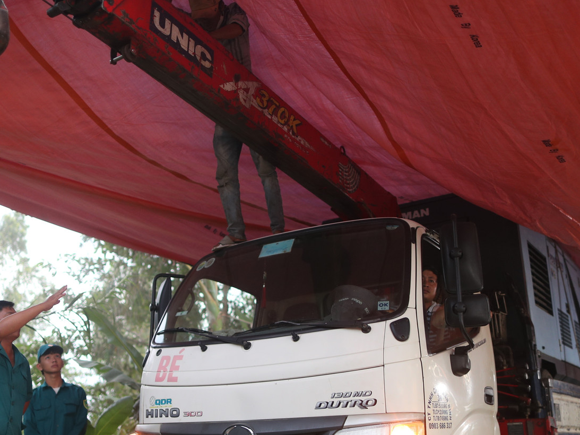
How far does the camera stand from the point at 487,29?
11.3 feet

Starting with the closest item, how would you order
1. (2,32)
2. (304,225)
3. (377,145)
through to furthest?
(2,32) < (377,145) < (304,225)

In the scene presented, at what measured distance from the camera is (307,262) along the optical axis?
4319 millimetres

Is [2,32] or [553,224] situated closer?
[2,32]

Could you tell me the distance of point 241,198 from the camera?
6.05 metres

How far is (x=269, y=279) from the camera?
4.41 metres

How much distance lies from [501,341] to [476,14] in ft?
8.78

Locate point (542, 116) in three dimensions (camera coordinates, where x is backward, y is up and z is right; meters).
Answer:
(-3.94, 0.57, 1.44)

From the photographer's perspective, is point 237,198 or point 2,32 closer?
point 2,32

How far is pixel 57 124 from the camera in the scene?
491 centimetres

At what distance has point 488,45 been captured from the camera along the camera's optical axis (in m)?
3.52

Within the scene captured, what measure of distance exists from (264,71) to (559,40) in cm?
199

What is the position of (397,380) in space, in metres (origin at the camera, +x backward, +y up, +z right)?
(-3.35, -0.82, 0.54)

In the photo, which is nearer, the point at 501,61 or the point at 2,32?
the point at 2,32

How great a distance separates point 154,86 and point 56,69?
66 cm

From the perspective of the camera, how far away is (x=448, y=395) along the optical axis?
12.0 ft

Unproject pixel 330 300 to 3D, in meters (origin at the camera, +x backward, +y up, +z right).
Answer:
(-4.05, -0.51, 0.24)

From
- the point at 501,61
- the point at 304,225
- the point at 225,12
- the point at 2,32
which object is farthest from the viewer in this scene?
the point at 304,225

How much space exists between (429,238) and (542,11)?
1.54m

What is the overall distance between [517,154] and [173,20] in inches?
89.1

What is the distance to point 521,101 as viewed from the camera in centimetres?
385

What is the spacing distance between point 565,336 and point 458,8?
3977 mm

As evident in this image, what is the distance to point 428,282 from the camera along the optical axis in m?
4.05
